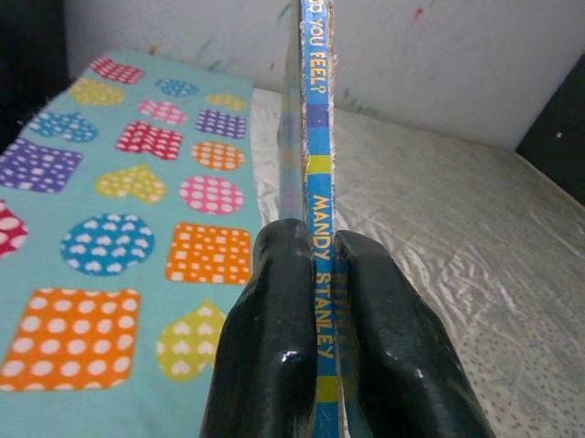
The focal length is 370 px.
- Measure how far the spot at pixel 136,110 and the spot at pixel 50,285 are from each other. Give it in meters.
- About 0.545 meters, straight-line.
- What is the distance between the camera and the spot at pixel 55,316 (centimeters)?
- The camera is 45.6 centimeters from the spot at pixel 55,316.
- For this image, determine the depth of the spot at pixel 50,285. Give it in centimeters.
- Estimated at 48.8 centimeters.
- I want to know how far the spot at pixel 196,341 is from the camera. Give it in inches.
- I'd say 19.0 inches.
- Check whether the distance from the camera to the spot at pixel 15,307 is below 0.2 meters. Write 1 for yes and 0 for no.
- 0
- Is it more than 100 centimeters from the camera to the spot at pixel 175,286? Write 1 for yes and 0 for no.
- 0
